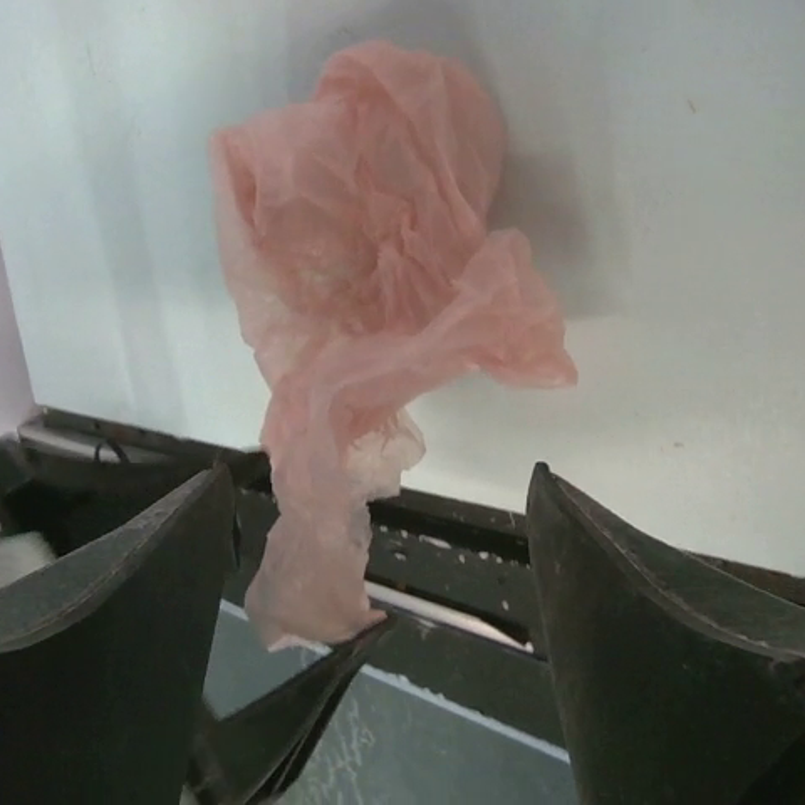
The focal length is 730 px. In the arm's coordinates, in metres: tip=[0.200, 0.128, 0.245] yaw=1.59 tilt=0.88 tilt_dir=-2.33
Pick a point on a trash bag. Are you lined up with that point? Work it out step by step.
Trash bag: pixel (396, 301)
Spot straight below the gripper: (726, 314)
Error right in the picture: about -0.126 m
Error up in the picture: about 0.001 m
Picture right, in the arm's axes = (cos(yaw), sin(yaw)) = (cos(1.59), sin(1.59)) = (-0.019, 1.000)
Picture up, in the arm's axes = (-sin(yaw), cos(yaw)) = (-1.000, -0.019)
Move = error right * picture right + error up * picture up = -0.126 * (-0.019, 1.000) + 0.001 * (-1.000, -0.019) = (0.001, -0.126) m
Goal = tip + move = (0.200, 0.128) + (0.001, -0.126) = (0.201, 0.002) m
Distance to move = sqrt(0.001^2 + (-0.126)^2) = 0.126 m
Lined up (within 0.02 m)? 0.126 >= 0.02, so no
